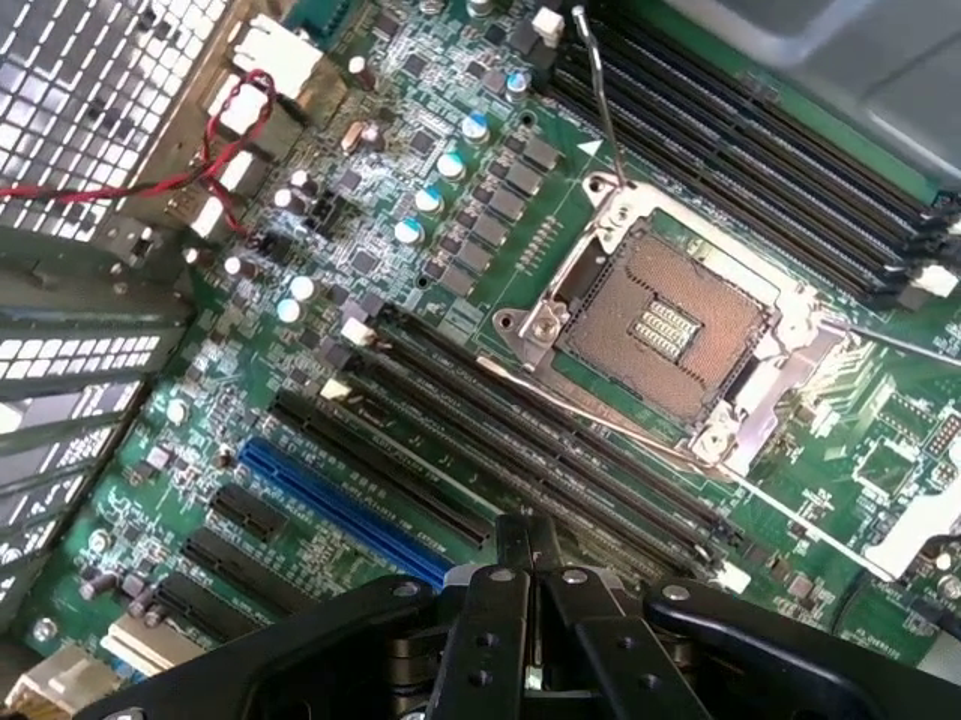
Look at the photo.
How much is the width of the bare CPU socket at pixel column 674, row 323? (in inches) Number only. 2.3
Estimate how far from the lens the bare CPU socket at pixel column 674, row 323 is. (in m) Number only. 0.204
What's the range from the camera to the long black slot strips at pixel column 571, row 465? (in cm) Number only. 20.5
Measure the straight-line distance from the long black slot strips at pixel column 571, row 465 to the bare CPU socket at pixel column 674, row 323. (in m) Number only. 0.061
